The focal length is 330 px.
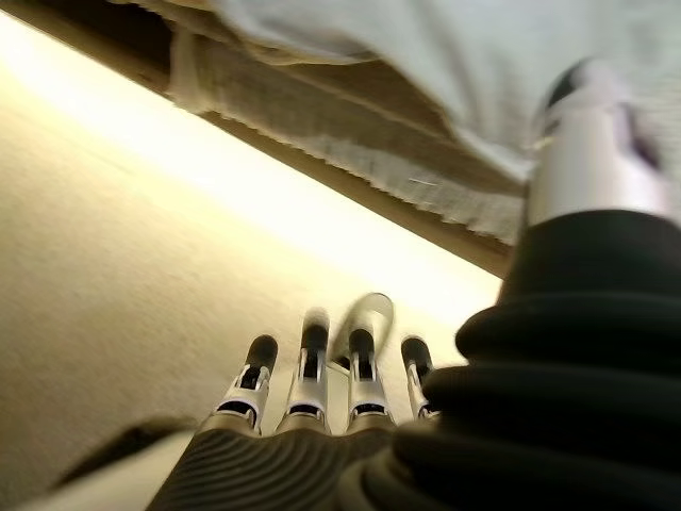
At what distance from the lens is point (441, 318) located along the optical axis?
1.444 feet

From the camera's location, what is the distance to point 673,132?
0.573 ft

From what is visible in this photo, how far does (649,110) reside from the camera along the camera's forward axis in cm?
17.0

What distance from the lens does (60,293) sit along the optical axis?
381 millimetres

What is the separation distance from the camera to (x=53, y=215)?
1.268ft

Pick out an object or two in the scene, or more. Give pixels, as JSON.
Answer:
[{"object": "sheet", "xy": [446, 75]}]

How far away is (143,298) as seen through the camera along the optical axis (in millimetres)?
391

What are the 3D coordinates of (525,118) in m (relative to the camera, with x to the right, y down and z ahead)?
(0.107, -0.080, 0.187)

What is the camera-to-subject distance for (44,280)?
379 mm

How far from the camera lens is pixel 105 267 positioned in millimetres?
388
